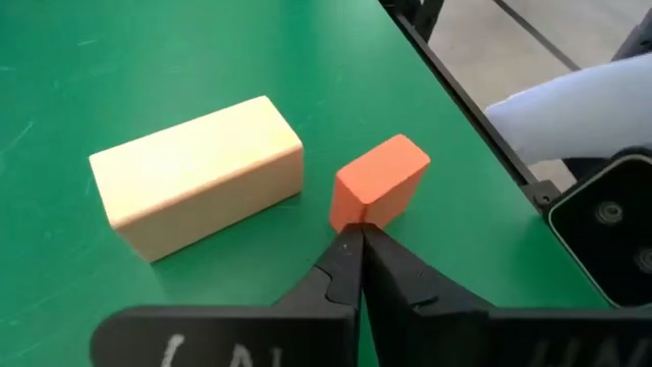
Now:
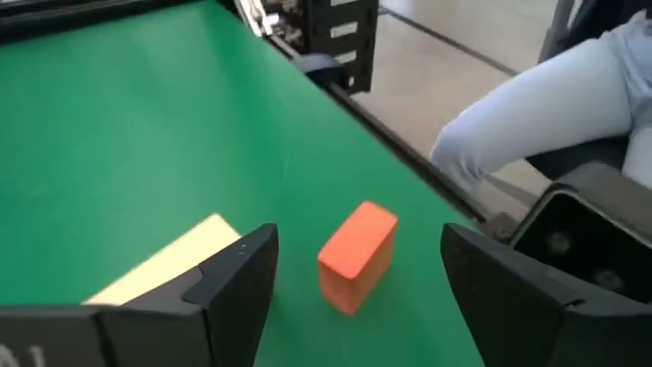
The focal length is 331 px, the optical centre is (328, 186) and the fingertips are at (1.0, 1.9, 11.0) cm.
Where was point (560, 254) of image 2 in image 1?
[608, 225]
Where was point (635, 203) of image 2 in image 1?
out of view
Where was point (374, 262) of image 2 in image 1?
[391, 196]
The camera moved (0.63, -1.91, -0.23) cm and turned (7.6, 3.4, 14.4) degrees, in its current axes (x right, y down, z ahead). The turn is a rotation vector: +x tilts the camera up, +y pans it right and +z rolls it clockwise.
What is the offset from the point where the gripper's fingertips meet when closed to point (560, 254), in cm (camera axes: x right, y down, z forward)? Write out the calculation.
Match in image 1: (608, 225)
Lens distortion: small
Without the rotation = (608, 225) rotated by (-7.6, -3.4, -14.4) degrees = (585, 200)
Shift in y = 200 − 254 = -54 px
Pixels from centre = 200 − 186 = 14 px
Depth = (focal length × move down − pixels from centre × move ahead) ÷ shift = (331 × (-1.91) − 14 × (-0.23)) ÷ (-54) = (-632.21 − (-3.22)) ÷ (-54) = -628.99 ÷ (-54) = 11.6 cm
Right of the camera = (x − centre x) × depth ÷ focal length = (560 − 328) × 11.6 ÷ 331 = 8.1 cm
Down from the camera = (y − centre y) × depth ÷ focal length = (254 − 186) × 11.6 ÷ 331 = 2.4 cm
From the fingertips = (right, down, depth) − fingertips = (8.1, 2.4, 11.6) − (1.0, 1.9, 11.0) = (7.1, 0.5, 0.6) cm
Between the fingers? no
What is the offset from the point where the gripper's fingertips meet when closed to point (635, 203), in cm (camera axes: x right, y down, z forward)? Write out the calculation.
Match in image 1: out of view, so can't triangulate
Depth ≈ 10.2 cm
Right of the camera = (x − centre x) × depth ÷ focal length = (635 − 328) × 10.2 ÷ 331 = 9.5 cm
Down from the camera = (y − centre y) × depth ÷ focal length = (203 − 186) × 10.2 ÷ 331 = 0.5 cm
From the fingertips = (right, down, depth) − fingertips = (9.5, 0.5, 10.2) − (1.0, 1.9, 11.0) = (8.5, -1.4, -0.8) cm
Between the fingers? no
